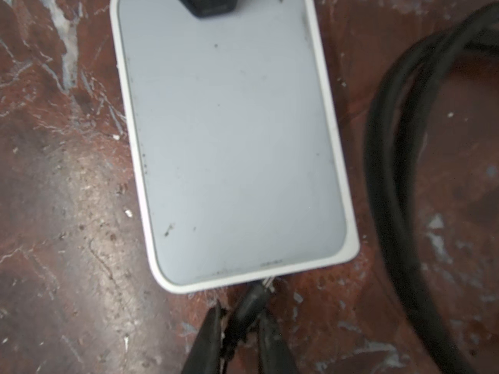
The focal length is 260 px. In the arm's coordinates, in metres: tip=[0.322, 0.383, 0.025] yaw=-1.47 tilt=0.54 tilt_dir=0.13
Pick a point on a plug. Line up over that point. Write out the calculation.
Plug: at (250, 303)
Spot straight below the gripper: (233, 319)
Gap right in the image ≈ 0.006 m
Gap up in the image ≈ 0.005 m
Image right, in the arm's axes = (cos(yaw), sin(yaw)) = (cos(-1.47), sin(-1.47)) = (0.101, -0.995)
Image up, in the arm's axes = (-sin(yaw), cos(yaw)) = (0.995, 0.101)
Move = gap right * image right + gap up * image up = 0.006 * (0.101, -0.995) + 0.005 * (0.995, 0.101) = (0.006, -0.005) m
Goal = tip + move = (0.322, 0.383) + (0.006, -0.005) = (0.328, 0.378) m
Length of the move = sqrt(0.006^2 + (-0.005)^2) = 0.008 m
Lined up before moving (within 0.02 m)? 0.008 < 0.02, so yes
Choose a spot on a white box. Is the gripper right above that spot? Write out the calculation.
White box: at (227, 129)
Spot straight below the gripper: (233, 319)
Gap right in the image ≈ -0.002 m
Gap up in the image ≈ 0.062 m
Image right, in the arm's axes = (cos(yaw), sin(yaw)) = (cos(-1.47), sin(-1.47)) = (0.101, -0.995)
Image up, in the arm's axes = (-sin(yaw), cos(yaw)) = (0.995, 0.101)
Move = gap right * image right + gap up * image up = -0.002 * (0.101, -0.995) + 0.062 * (0.995, 0.101) = (0.061, 0.008) m
Goal = tip + move = (0.322, 0.383) + (0.061, 0.008) = (0.383, 0.391) m
Length of the move = sqrt(0.061^2 + 0.008^2) = 0.062 m
Lined up (within 0.02 m)? 0.062 >= 0.02, so no
